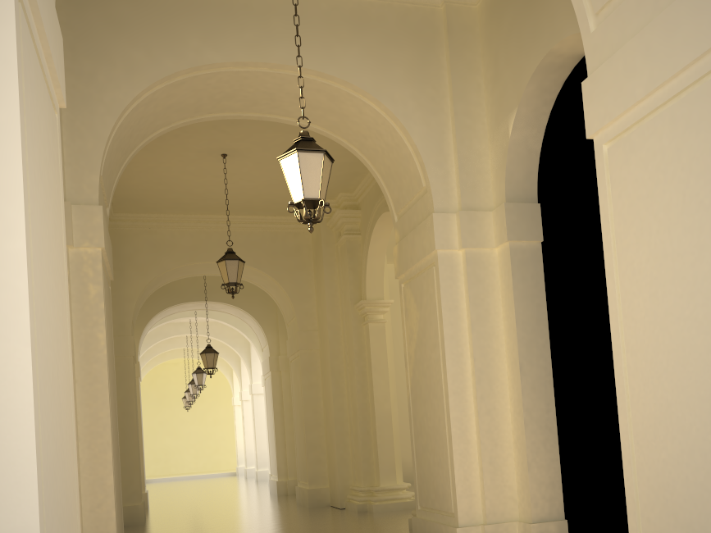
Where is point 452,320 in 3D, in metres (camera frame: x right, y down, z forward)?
(1.10, 0.61, 8.20)

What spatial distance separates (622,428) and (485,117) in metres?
4.83

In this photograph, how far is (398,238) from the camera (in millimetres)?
9680

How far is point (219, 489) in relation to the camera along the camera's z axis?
2448cm

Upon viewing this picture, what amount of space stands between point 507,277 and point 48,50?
5.48 metres

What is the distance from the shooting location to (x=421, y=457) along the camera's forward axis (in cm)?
875

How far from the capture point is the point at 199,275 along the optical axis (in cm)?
1745

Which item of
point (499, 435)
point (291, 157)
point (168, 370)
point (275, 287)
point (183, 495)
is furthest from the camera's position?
point (168, 370)

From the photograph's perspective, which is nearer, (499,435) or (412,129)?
(499,435)

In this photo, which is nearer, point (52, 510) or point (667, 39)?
point (52, 510)

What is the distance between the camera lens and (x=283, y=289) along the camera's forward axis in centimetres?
1663

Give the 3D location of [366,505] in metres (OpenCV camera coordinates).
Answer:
(0.22, 4.75, 13.83)

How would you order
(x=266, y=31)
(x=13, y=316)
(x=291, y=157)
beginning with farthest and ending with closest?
(x=266, y=31)
(x=291, y=157)
(x=13, y=316)

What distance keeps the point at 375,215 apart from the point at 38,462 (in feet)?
38.4

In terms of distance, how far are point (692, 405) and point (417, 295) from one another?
16.1ft

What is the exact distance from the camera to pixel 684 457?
4.31m

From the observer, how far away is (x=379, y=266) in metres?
14.7

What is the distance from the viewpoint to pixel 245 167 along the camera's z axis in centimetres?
1382

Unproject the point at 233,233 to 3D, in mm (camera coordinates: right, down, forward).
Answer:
(-2731, -710, 16574)

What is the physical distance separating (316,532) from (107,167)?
255 inches

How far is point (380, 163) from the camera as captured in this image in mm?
9573

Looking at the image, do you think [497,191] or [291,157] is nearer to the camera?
[291,157]

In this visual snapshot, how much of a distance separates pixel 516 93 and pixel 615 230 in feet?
11.1
